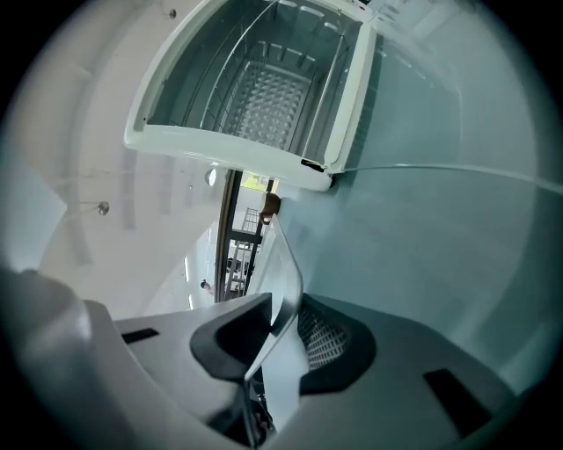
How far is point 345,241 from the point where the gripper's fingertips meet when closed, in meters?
0.089

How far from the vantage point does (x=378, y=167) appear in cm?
10.6

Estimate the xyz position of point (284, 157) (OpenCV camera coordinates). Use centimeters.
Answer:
(0.0, -7.4, 12.8)

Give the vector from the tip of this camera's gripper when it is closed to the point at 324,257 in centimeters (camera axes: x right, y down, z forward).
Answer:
(5.9, -1.5, 6.2)

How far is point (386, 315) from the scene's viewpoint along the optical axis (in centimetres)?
7.3

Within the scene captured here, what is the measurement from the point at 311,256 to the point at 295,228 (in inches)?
3.94

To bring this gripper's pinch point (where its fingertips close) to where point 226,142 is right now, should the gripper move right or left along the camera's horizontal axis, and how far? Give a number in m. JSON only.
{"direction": "left", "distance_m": 0.049}

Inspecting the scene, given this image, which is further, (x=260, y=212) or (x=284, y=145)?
(x=260, y=212)

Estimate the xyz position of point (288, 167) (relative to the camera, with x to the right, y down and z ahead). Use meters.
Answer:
(0.004, -0.064, 0.131)

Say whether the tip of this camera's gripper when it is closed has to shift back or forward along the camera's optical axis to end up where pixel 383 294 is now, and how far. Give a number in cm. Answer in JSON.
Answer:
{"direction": "back", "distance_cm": 2.5}

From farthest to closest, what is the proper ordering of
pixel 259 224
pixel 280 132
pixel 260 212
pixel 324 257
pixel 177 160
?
pixel 177 160, pixel 259 224, pixel 260 212, pixel 280 132, pixel 324 257

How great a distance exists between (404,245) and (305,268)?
0.498ft

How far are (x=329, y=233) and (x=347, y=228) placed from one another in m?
0.032

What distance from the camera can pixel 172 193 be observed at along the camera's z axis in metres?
3.164

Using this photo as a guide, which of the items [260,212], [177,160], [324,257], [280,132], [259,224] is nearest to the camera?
[324,257]

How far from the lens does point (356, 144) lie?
13.9 centimetres

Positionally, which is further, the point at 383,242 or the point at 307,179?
the point at 307,179

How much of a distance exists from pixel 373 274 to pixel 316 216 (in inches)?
5.13

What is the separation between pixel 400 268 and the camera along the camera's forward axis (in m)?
0.074

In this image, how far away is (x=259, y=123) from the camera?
0.304m

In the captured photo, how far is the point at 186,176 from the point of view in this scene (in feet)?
11.436

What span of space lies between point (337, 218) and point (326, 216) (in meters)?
0.024

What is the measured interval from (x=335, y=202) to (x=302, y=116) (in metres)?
0.314

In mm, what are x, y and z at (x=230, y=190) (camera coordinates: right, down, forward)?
(-292, -209, 670)

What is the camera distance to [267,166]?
12.7 cm

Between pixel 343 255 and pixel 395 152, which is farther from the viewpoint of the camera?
pixel 343 255

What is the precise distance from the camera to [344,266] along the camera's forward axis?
13.1 cm
